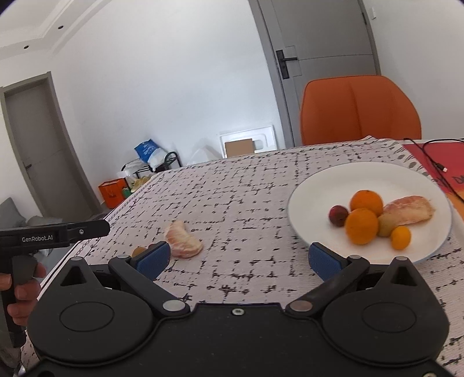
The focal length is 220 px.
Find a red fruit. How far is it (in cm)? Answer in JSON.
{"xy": [338, 215], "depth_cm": 23.5}
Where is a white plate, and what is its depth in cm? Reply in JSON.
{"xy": [316, 186], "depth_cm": 29.2}
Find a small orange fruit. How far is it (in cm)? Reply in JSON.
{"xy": [401, 238], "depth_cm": 17.0}
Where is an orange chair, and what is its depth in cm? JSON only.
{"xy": [360, 110], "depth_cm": 67.5}
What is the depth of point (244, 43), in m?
1.403
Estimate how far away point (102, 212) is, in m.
2.450
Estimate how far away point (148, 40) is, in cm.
150.9
